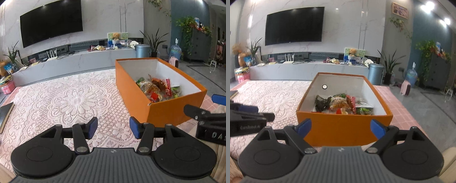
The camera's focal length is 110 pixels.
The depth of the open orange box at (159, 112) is 0.21 m.
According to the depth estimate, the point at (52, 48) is 1.60 m from the camera.
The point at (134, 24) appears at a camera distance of 1.72 m.
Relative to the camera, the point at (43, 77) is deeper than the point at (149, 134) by 1.52 m.
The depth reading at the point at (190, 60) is 2.15 m.
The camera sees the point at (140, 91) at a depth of 0.22 m.
